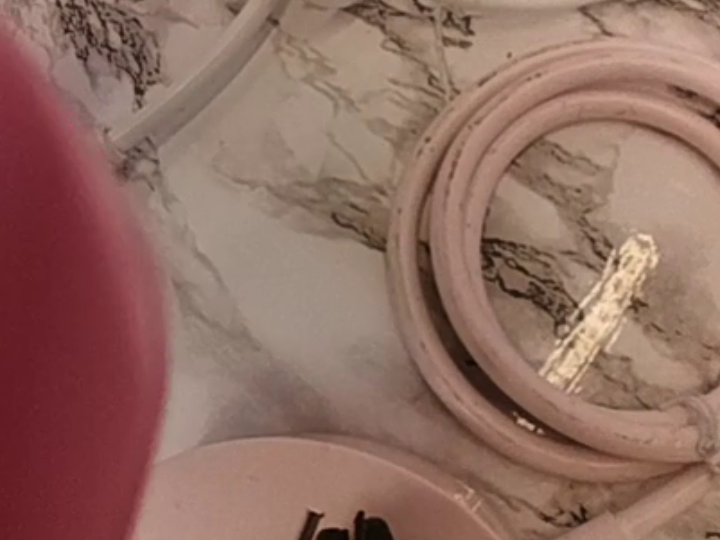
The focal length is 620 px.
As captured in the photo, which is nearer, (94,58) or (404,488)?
(404,488)

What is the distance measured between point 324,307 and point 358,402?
0.91 inches

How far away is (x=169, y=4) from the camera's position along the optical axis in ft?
0.574

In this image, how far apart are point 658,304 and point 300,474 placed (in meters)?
0.085

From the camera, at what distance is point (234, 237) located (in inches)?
5.90

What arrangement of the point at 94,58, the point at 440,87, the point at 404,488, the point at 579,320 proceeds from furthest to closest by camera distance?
the point at 94,58 → the point at 440,87 → the point at 579,320 → the point at 404,488

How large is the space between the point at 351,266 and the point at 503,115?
0.161 ft

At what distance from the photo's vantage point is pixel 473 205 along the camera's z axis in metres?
0.135

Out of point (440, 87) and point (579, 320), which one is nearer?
point (579, 320)

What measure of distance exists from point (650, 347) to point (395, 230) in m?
0.063

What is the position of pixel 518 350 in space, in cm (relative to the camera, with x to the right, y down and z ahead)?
(3.4, 1.8, 13.1)

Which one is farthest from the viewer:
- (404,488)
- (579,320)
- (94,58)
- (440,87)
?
(94,58)

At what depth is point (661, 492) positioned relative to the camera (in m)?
0.111

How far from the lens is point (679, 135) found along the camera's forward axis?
133 millimetres

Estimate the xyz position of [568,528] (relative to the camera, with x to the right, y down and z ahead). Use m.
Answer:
(0.044, 0.055, 0.119)

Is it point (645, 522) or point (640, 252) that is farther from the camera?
point (640, 252)

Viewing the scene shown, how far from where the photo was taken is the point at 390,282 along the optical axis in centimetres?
13.7

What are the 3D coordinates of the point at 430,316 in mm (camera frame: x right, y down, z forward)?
(15, 10, 131)

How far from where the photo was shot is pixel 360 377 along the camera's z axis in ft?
0.445

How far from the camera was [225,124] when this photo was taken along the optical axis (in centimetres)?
15.9

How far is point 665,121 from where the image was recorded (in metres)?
0.134

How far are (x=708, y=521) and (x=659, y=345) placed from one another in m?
0.041
